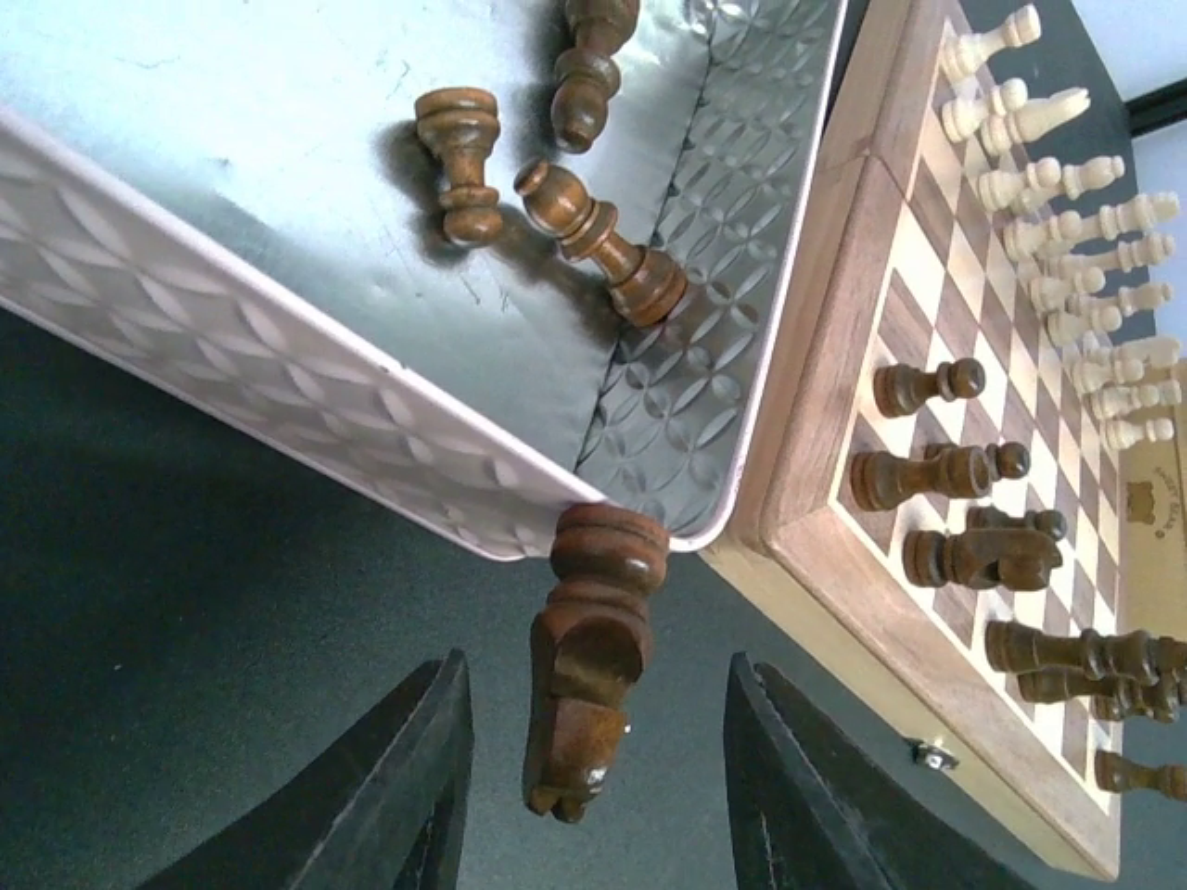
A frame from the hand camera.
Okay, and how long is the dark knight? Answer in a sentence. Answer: It measures roughly 0.04 m.
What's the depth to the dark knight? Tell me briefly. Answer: 0.09 m or so.
